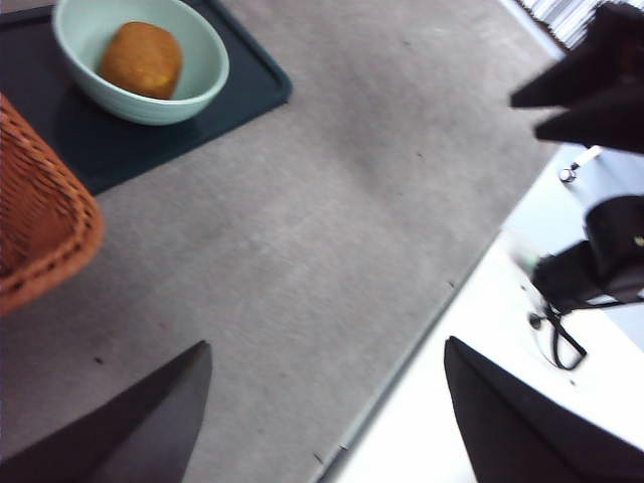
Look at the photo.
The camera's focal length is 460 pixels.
### Say how the jaws should travel, in their own frame, to arrive at the teal bowl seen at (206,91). [inches] Round it.
The move is 4 in to the left, 2 in up and 11 in forward.

### Compute the x-y correction (tool frame, no approach) needed to point the gripper at the brown fruit. [inches] Round it.
Approximately 6 in to the left and 3 in up.

### Looking down the gripper's axis, how far ahead of the tips is the brown fruit (inches)? Round it.
11 in.

